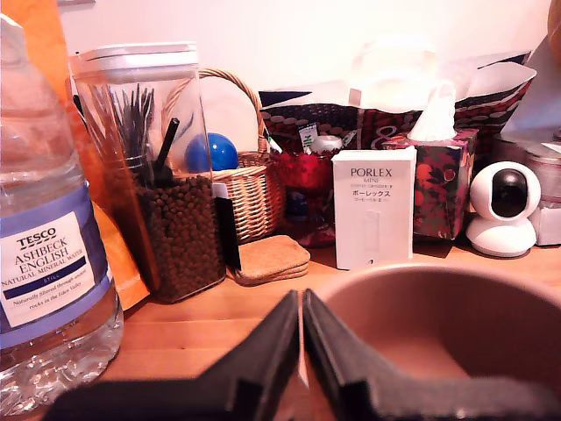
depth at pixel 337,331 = 3.9 inches
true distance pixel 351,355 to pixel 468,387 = 1.4 inches
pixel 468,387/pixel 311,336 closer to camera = pixel 468,387
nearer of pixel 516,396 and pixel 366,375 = pixel 516,396
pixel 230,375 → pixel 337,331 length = 1.2 inches
